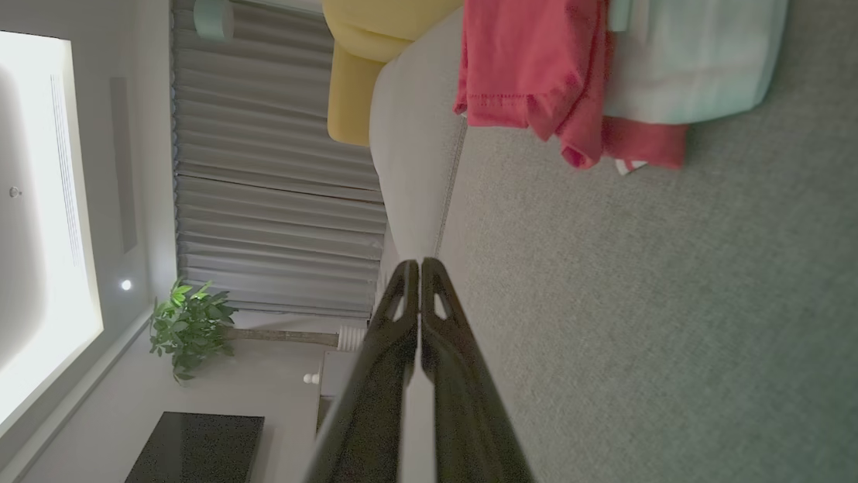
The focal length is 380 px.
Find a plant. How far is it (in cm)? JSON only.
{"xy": [193, 316], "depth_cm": 325.0}
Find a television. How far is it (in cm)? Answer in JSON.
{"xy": [200, 450], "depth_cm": 251.9}
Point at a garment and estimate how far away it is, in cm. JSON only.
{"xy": [537, 39], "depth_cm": 15.6}
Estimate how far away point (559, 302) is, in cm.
18.8
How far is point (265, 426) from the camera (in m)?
2.87
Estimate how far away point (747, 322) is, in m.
0.11
